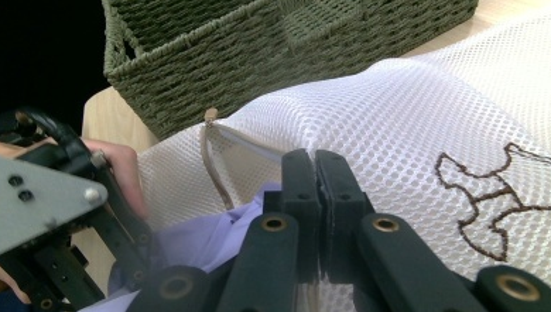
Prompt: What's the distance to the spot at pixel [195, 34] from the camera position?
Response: Looks like 9.6 in.

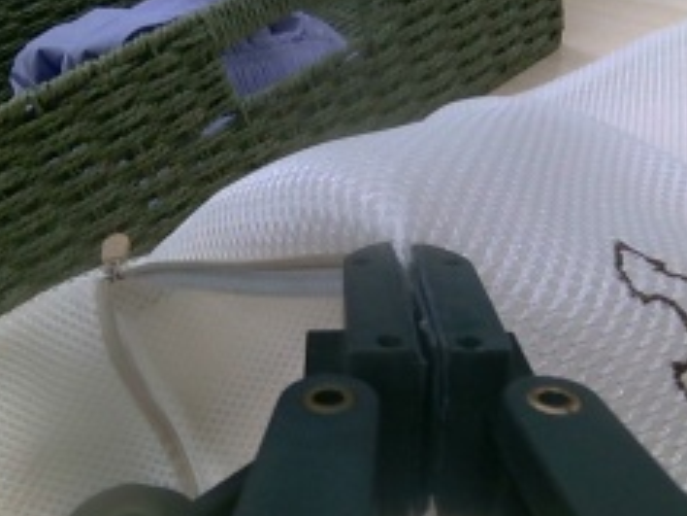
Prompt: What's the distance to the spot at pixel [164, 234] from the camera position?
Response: Looks like 12.4 in.

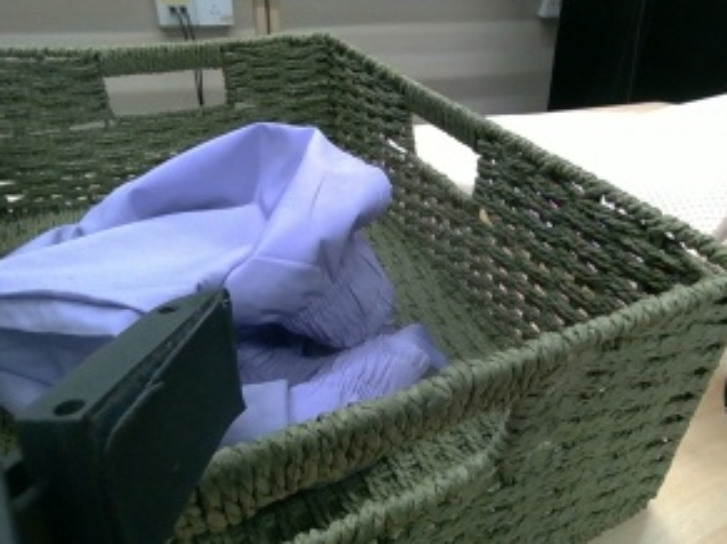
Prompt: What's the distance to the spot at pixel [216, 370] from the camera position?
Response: Looks like 3.4 in.

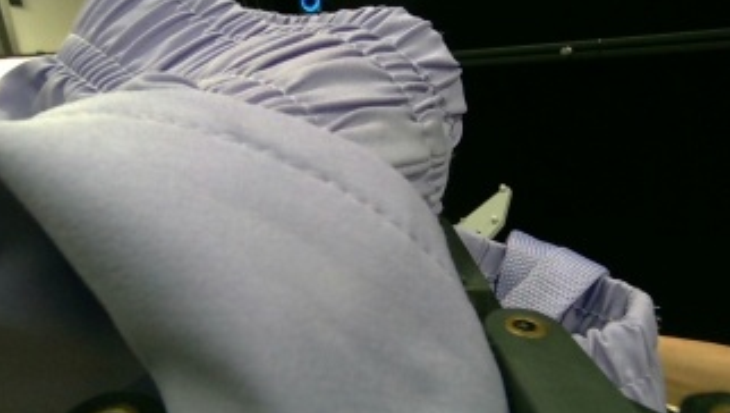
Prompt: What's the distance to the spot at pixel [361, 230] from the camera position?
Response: Looks like 2.7 in.

